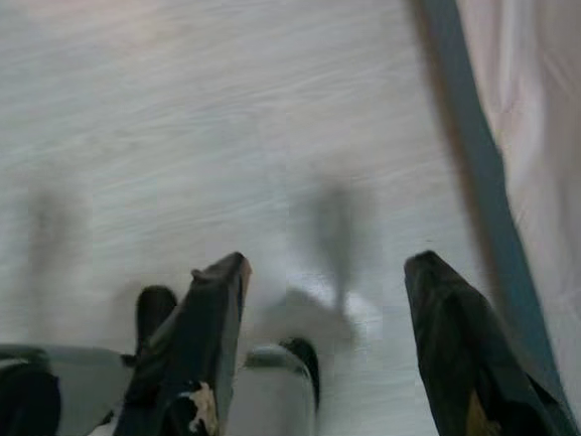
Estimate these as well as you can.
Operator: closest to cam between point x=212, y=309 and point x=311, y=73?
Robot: point x=212, y=309
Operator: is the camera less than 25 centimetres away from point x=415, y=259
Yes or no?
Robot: yes
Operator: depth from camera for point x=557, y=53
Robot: 28.9 centimetres
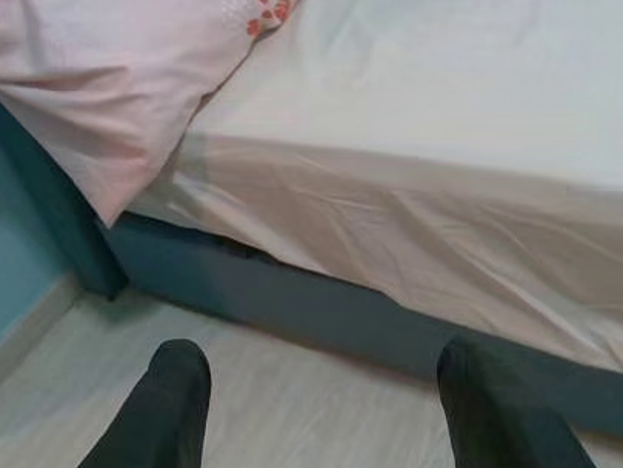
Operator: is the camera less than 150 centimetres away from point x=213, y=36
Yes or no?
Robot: yes
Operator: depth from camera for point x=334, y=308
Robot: 88.1 centimetres
